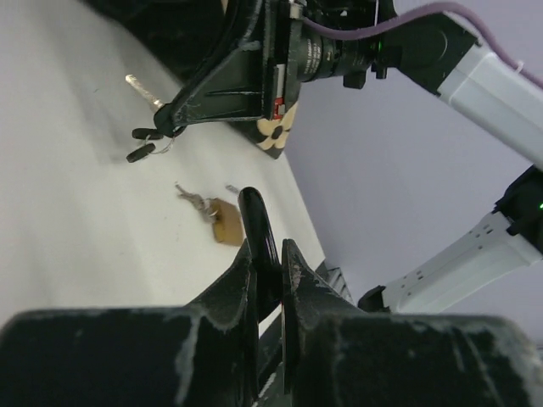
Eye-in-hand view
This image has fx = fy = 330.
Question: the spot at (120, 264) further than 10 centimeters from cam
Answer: Yes.

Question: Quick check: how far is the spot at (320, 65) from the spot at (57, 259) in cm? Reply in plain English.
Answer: About 26.1 centimeters, straight-line.

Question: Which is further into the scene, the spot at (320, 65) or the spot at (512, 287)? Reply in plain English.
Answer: My answer is the spot at (512, 287).

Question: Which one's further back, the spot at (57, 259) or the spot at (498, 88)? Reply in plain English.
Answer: It's the spot at (498, 88).

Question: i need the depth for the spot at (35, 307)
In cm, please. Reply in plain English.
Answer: Roughly 20.0 centimeters from the viewpoint.

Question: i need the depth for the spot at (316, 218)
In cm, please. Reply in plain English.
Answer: Around 83.9 centimeters.

